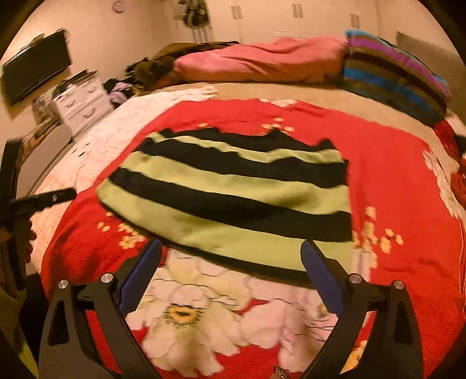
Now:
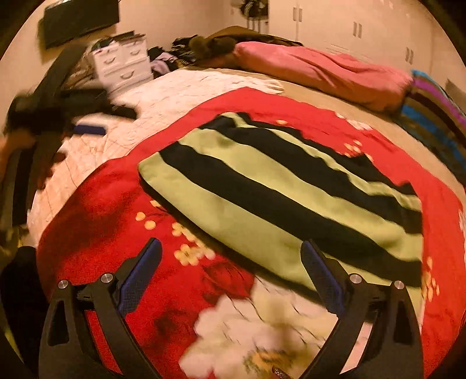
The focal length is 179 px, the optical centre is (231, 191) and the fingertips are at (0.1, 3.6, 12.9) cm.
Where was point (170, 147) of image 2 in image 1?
[115, 172]
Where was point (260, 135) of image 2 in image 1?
[167, 145]
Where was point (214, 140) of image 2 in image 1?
[138, 158]
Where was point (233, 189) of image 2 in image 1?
[154, 192]
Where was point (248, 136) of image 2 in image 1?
[159, 148]
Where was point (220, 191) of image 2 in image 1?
[146, 195]
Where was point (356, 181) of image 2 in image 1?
[251, 155]
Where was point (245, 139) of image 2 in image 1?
[157, 152]
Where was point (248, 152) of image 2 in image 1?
[159, 161]
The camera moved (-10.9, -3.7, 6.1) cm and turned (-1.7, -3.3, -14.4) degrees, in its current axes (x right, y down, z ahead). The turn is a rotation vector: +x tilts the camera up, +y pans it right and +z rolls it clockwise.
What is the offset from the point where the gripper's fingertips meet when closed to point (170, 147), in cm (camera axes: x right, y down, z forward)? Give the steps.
In image 1: (115, 172)
Lens distortion: too large to triangulate
Depth by eye ≈ 26.3 cm
Right of the camera ≈ -9.5 cm
Down from the camera ≈ -6.9 cm
From the fingertips = (right, down, depth) - fingertips = (-9.5, -6.9, 26.3) - (0.1, 3.6, 12.9) = (-9.6, -10.5, 13.4) cm
Would the fingertips close on that exact spot? no
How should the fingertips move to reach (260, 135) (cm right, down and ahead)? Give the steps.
In image 1: (167, 145)
Lens distortion: too large to triangulate
Depth by eye ≈ 22.9 cm
Right of the camera ≈ 3.9 cm
Down from the camera ≈ -7.6 cm
From the fingertips = (right, down, depth) - fingertips = (3.9, -7.6, 22.9) - (0.1, 3.6, 12.9) = (3.8, -11.2, 10.0) cm
Would the fingertips close on that exact spot? no
